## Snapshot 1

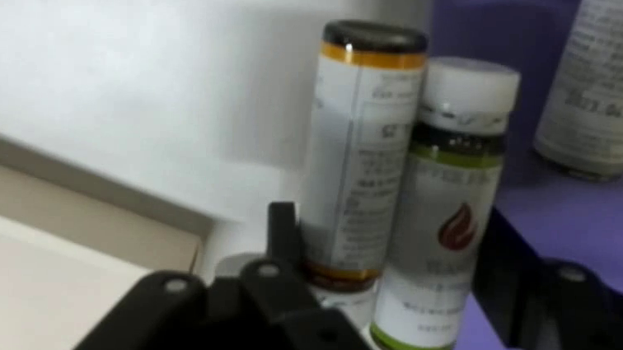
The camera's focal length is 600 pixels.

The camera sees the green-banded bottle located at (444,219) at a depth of 5.8 inches.
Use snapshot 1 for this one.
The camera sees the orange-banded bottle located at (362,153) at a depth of 5.5 inches.
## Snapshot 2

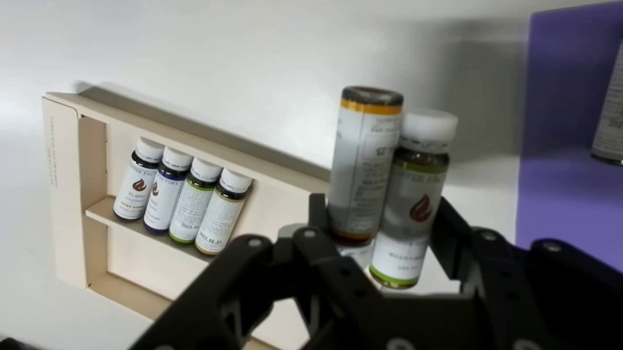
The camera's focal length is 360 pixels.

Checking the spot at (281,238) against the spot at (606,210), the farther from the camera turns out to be the spot at (606,210).
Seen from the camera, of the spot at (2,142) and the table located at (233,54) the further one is the spot at (2,142).
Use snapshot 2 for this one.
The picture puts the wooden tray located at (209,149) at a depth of 10.0 inches.
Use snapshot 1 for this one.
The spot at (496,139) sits 5.7 inches from the camera.
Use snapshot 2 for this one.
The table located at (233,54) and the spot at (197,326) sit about 7.9 inches from each other.
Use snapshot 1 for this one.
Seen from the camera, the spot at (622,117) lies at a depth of 6.2 inches.
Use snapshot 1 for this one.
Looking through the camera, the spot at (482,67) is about 5.8 inches away.
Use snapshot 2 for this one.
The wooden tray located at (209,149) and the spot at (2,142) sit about 9.5 inches from each other.
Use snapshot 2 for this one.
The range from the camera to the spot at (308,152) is 9.9 inches.
